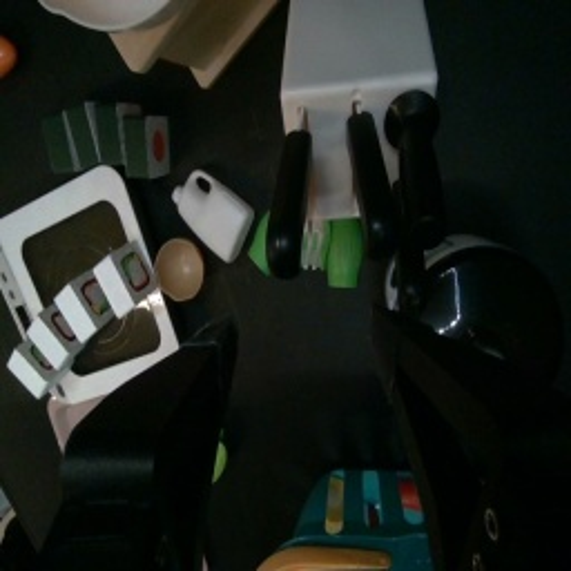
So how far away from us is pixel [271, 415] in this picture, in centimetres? 34.8 cm
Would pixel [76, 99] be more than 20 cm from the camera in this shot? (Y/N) Y
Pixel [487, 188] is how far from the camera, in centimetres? 27.0 cm
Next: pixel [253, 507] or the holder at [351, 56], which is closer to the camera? the holder at [351, 56]
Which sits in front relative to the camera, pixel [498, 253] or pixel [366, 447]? pixel [498, 253]
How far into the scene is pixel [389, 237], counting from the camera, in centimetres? 11.6 cm
